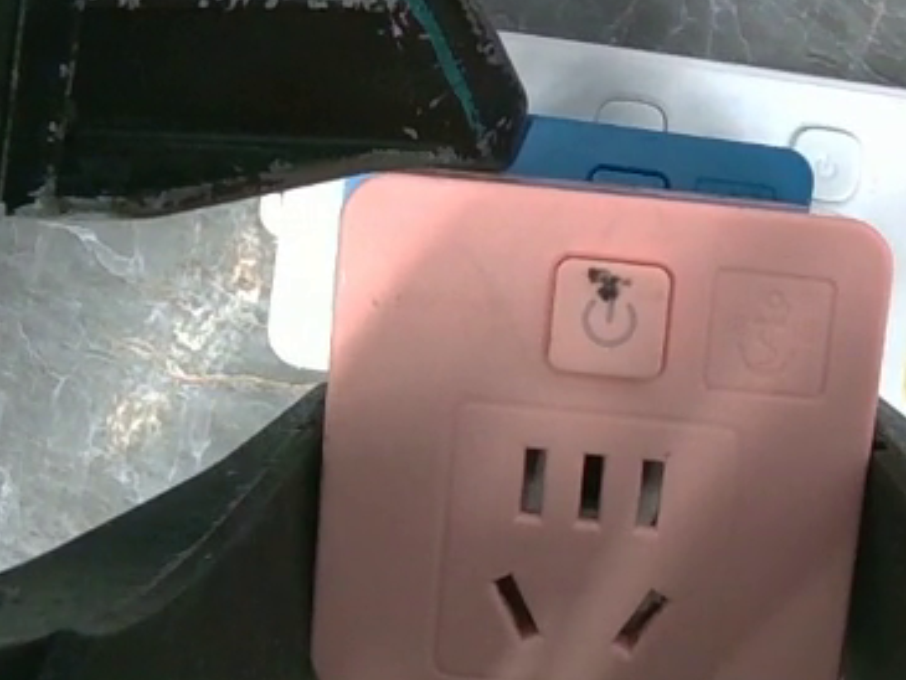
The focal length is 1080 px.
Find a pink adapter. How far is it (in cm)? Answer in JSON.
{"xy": [604, 346], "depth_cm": 11.5}
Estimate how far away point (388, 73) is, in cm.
14.4
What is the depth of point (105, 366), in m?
0.27
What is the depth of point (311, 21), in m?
0.13
